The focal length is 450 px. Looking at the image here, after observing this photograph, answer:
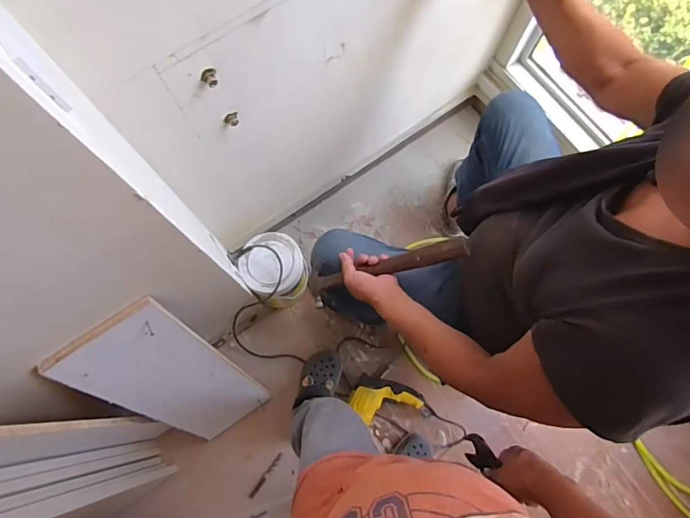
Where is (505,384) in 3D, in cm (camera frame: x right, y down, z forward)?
(23.6, 18.5, 67.5)

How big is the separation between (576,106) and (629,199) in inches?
33.75

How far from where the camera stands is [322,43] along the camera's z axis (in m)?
0.821

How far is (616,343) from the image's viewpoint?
48.6cm

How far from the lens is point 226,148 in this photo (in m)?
0.904

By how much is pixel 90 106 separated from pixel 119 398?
1.967 feet

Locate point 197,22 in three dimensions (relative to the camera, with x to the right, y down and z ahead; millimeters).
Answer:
(-205, -328, 616)

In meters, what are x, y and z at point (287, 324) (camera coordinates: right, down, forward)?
(-0.178, 0.200, 1.366)

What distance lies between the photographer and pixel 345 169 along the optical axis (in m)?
1.339

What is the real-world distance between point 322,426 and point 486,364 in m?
0.305

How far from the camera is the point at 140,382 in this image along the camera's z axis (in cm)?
90.8

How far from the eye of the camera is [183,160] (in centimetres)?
84.9

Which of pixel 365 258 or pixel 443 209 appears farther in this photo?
pixel 443 209

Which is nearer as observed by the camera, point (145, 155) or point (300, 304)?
point (145, 155)

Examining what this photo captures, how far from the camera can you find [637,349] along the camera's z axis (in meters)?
0.474

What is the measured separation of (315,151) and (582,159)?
2.200 feet

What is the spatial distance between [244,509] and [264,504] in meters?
0.059

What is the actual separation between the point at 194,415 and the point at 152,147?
2.355 ft

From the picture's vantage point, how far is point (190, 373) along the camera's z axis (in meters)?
0.986

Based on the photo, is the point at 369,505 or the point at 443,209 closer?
the point at 369,505

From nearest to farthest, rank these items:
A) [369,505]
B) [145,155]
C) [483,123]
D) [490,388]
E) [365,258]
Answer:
[369,505] → [490,388] → [145,155] → [365,258] → [483,123]

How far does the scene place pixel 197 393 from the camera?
107.2 centimetres

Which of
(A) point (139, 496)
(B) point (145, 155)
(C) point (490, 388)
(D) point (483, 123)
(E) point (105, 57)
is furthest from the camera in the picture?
(A) point (139, 496)
